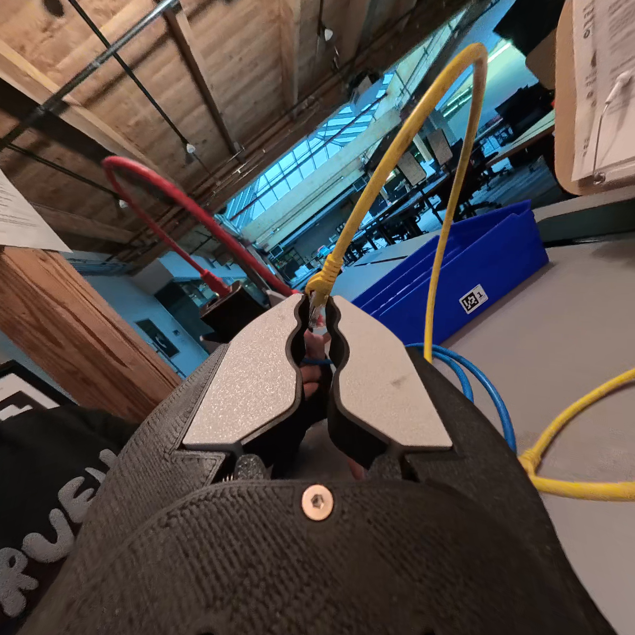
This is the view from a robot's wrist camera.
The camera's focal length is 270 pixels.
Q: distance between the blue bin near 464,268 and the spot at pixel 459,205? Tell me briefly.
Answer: Approximately 366.6 cm.
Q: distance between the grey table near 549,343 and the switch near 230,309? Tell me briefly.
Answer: Approximately 34.0 cm.
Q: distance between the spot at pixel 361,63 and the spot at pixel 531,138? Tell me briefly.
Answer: Approximately 485.5 cm.
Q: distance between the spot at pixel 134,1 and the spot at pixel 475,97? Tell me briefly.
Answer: Approximately 357.3 cm.
